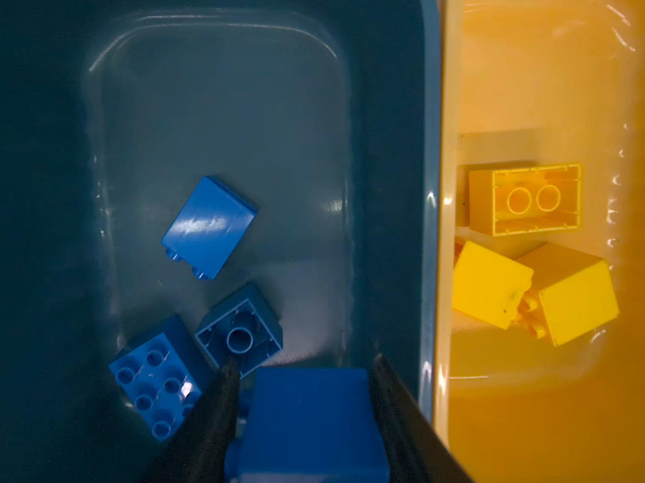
Q1. Pushing the yellow lego at pixel column 525, row 200 over toward the blue brick at pixel column 206, row 232: right or left, camera view? Return JSON.
A1. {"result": "left"}

Q2. Scanning the image from left to right, is the yellow lego at pixel column 525, row 200 passed before the blue brick at pixel column 206, row 232? Return JSON.
A2. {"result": "no"}

